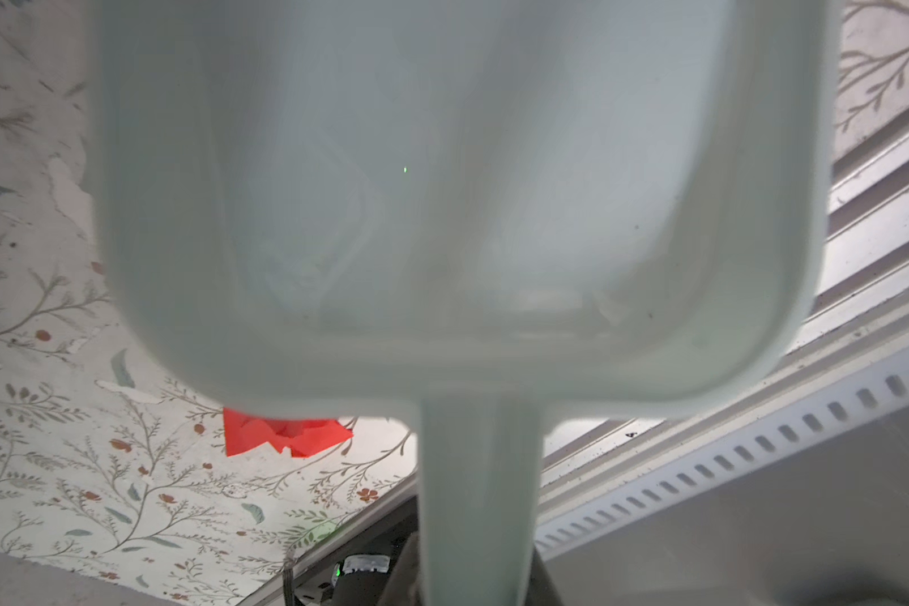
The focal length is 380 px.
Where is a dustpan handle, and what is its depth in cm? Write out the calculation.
Pixel: (461, 574)
Edges: (421, 536), (532, 536)
Apparent size = 532 - 421 = 111 px
Real size ≈ 2.0 cm
Depth = focal length · real size / apparent size = 380 · 2.0 / 111 = 6.8 cm
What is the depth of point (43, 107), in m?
0.120
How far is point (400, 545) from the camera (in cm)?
27.9
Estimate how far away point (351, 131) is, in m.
0.099
